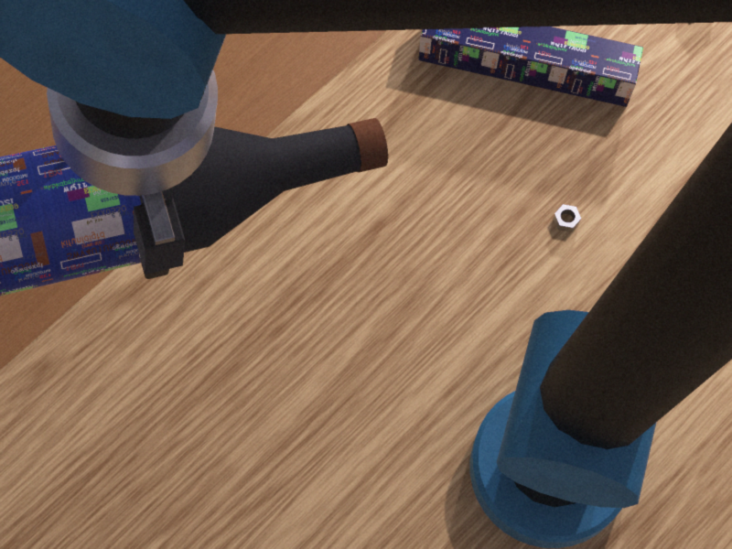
(1) distance camera the box at (540, 59)
Solution: In camera coordinates, the box at (540, 59) has a depth of 115.9 centimeters.
(2) distance camera the bottle at (209, 202)
Solution: In camera coordinates, the bottle at (209, 202) has a depth of 76.1 centimeters.
(3) distance camera the nut at (570, 211)
Solution: In camera coordinates, the nut at (570, 211) has a depth of 114.8 centimeters.
(4) distance camera the spot at pixel (252, 446)
Solution: In camera coordinates, the spot at pixel (252, 446) has a depth of 108.0 centimeters.
